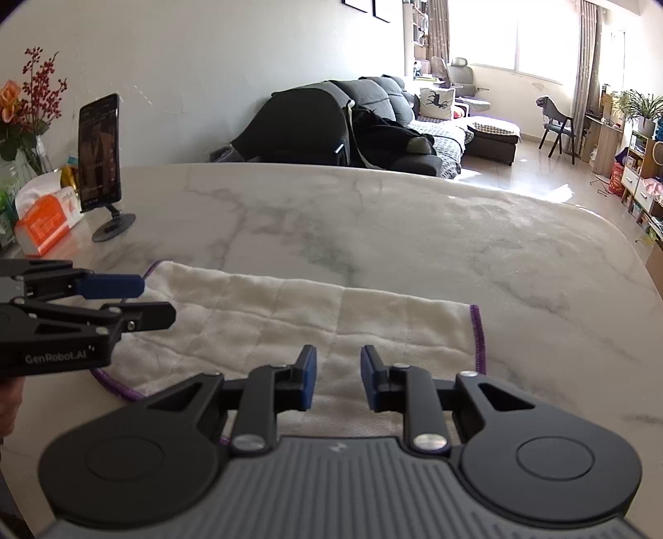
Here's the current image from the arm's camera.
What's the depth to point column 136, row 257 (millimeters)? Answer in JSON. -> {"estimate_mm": 311}
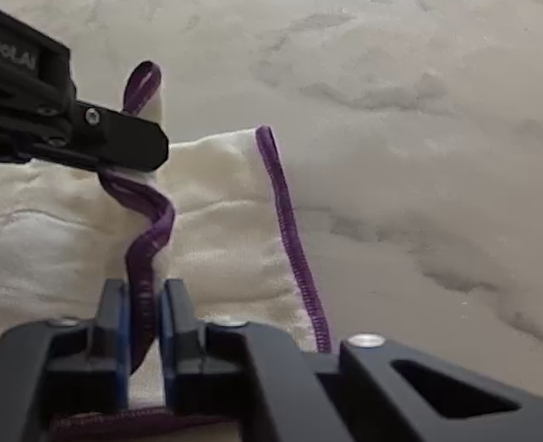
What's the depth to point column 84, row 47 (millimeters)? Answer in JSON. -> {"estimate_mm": 386}
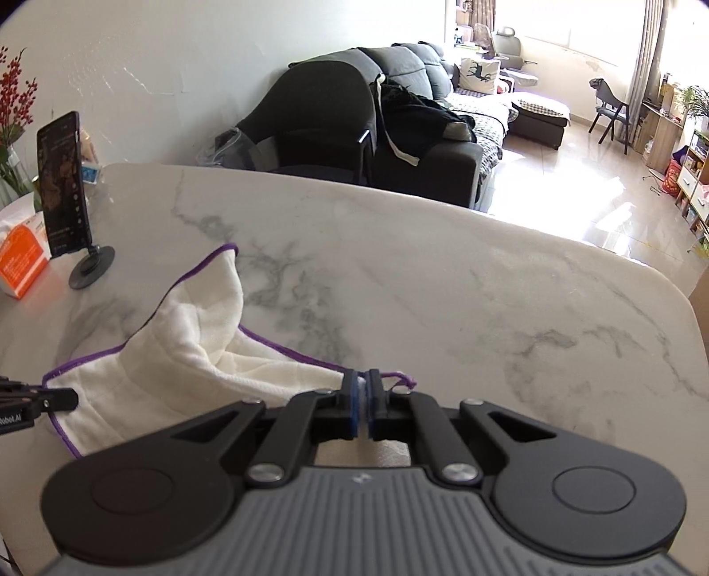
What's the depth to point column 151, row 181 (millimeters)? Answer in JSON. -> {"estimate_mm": 487}
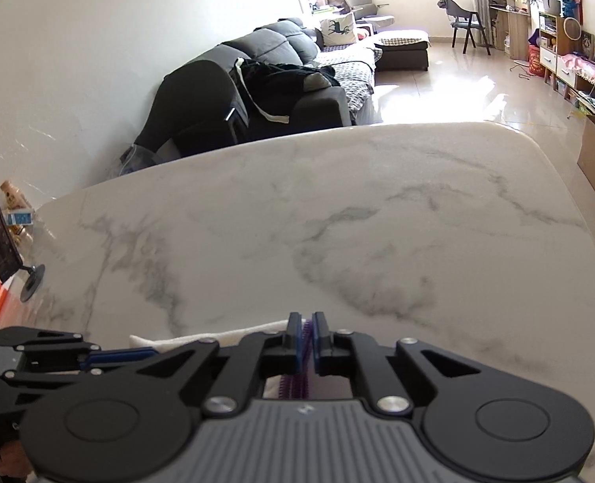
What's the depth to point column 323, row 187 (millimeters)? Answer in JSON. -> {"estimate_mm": 274}
